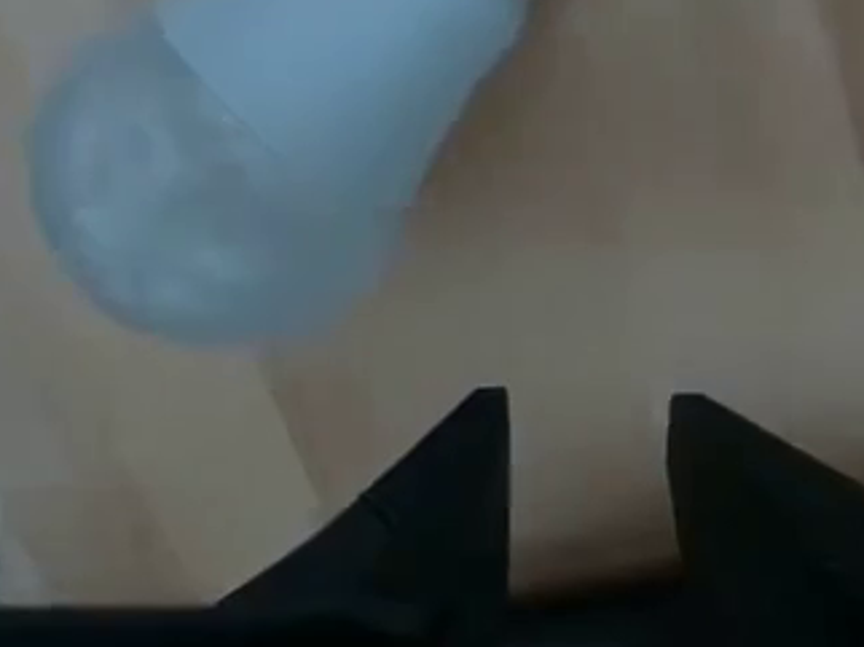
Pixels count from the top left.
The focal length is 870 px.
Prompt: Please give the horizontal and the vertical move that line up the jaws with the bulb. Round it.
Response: Move 5 centimetres to the left and 3 centimetres up to align with the bulb.

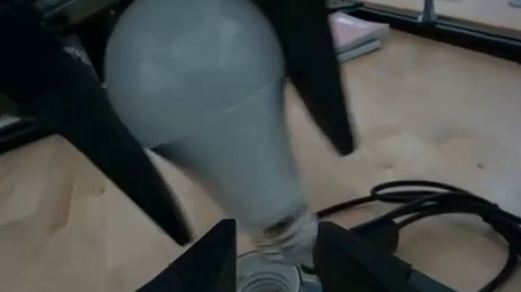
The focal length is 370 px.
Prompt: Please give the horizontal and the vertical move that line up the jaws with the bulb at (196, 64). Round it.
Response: Move 2 centimetres to the left and 5 centimetres up to align with the bulb.

